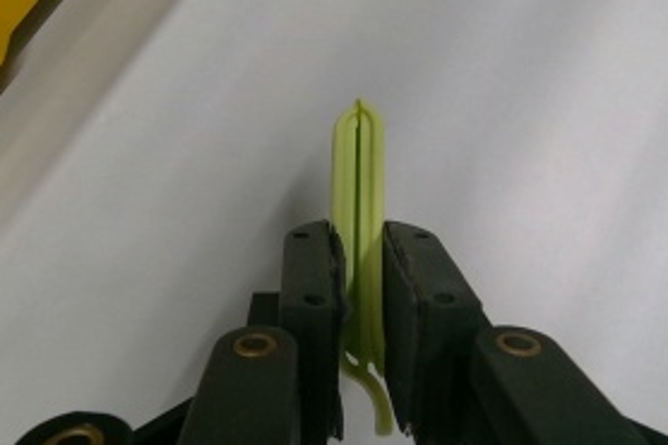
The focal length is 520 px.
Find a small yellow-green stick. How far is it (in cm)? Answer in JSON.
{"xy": [359, 188], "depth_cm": 9.4}
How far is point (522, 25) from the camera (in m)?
0.156
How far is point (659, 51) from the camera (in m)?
0.151
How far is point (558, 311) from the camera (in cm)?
13.4
